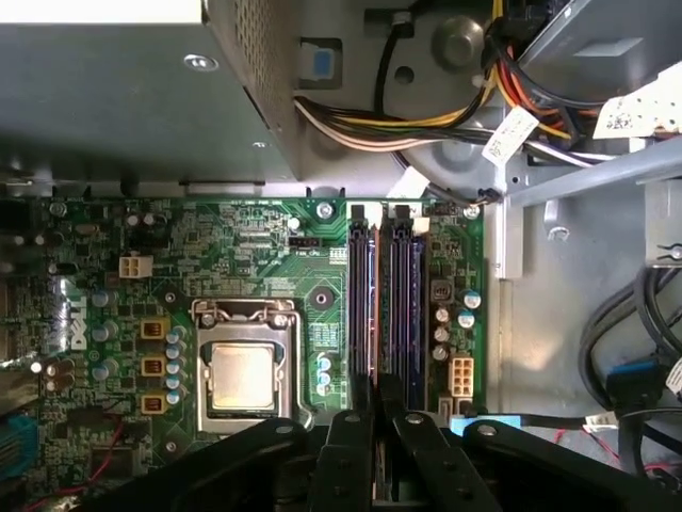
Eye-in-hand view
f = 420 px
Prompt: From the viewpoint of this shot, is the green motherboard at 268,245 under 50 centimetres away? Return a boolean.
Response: True

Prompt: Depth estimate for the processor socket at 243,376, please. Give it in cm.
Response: 20.5 centimetres

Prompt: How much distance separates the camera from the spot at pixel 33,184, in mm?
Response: 207 millimetres

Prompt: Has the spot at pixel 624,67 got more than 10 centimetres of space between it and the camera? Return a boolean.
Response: True

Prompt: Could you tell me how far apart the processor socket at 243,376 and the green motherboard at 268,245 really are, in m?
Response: 0.064 metres

